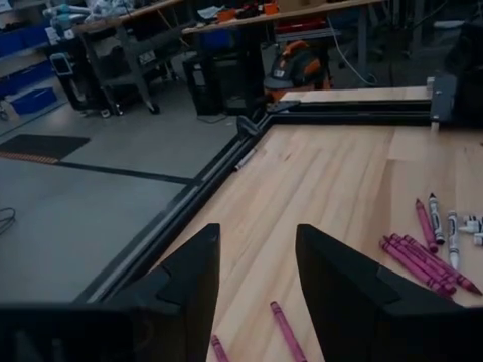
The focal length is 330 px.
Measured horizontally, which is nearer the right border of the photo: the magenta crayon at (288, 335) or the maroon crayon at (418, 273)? The maroon crayon
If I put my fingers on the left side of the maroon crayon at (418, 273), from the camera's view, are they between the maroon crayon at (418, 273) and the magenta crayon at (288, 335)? Yes
